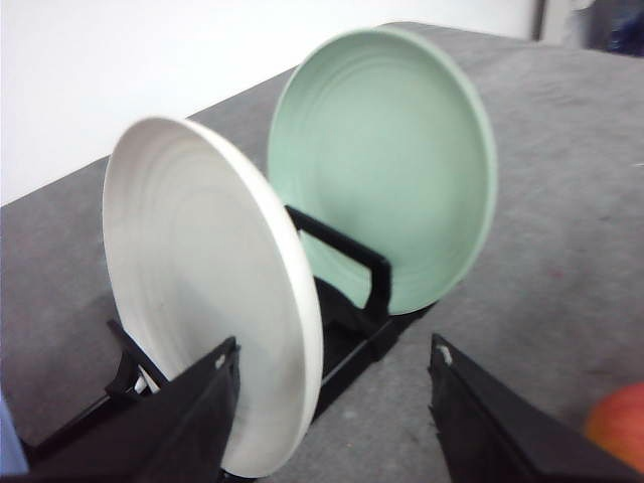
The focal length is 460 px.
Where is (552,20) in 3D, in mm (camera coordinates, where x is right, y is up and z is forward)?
(663, 672, 1399)

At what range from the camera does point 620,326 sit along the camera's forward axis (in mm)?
336

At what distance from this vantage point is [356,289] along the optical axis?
358 millimetres

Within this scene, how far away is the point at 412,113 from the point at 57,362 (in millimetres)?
334

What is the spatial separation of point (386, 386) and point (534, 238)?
200mm

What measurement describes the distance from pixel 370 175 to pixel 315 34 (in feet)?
1.746

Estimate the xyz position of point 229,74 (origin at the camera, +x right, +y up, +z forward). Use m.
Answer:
(-0.161, 0.255, 0.704)

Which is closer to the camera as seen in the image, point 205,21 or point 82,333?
point 82,333

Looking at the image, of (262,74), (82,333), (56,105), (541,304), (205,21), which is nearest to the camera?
(541,304)

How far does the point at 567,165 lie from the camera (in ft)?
1.612

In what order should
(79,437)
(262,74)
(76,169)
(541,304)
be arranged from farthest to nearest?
(262,74)
(76,169)
(541,304)
(79,437)

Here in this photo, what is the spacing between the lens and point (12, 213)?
53.7cm

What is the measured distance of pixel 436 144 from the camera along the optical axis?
12.26 inches

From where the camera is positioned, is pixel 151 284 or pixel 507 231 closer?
pixel 151 284

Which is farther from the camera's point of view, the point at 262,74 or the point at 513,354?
the point at 262,74

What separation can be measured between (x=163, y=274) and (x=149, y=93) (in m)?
0.399

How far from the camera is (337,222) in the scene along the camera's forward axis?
0.390 metres

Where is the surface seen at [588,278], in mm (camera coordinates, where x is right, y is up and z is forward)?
(205, -30, 373)

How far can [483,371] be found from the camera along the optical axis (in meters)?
0.106

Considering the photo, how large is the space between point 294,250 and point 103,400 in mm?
216

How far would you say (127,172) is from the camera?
296 mm

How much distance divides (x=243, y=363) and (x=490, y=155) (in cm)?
19.0

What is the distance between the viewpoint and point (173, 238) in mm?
304
